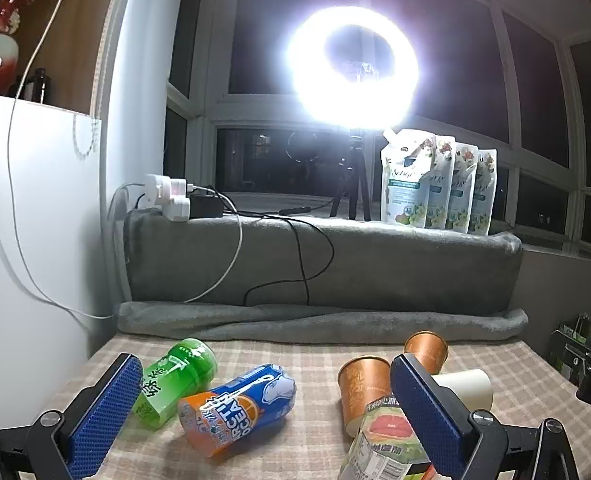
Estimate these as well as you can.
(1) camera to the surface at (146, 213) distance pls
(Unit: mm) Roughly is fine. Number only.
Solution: 486
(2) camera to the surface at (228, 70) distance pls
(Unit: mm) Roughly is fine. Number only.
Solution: 1099
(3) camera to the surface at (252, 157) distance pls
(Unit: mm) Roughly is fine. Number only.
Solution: 1249
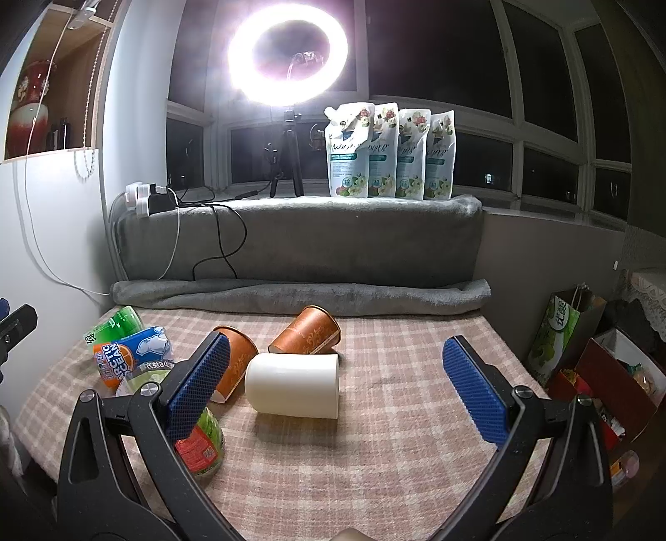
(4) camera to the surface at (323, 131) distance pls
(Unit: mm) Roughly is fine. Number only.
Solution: 1108
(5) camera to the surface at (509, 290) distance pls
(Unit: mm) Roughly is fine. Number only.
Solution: 490
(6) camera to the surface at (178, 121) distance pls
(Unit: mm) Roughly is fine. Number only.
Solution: 784
